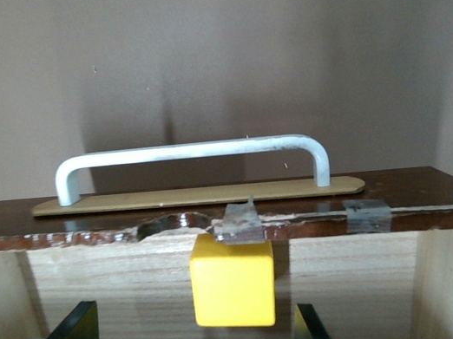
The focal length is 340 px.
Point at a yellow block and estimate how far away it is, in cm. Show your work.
Location: (232, 277)
Edges: (192, 280), (274, 278)
Span in the image = √((274 - 192)² + (280 - 278)²) = 82 px
Actual span ≈ 4.9 cm
Depth = focal length · actual span / span in the image = 340 · 4.9 / 82 = 20.3 cm
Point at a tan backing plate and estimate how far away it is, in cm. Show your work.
Location: (293, 188)
Edges: (33, 208), (363, 183)
Span in the image = √((363 - 33)² + (208 - 183)²) = 331 px
Actual span ≈ 20.4 cm
Depth = focal length · actual span / span in the image = 340 · 20.4 / 331 = 21.0 cm
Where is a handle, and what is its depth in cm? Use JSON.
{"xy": [249, 145], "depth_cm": 19.1}
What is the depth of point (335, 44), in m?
0.31
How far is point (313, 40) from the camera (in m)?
0.31
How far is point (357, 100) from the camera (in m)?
0.32
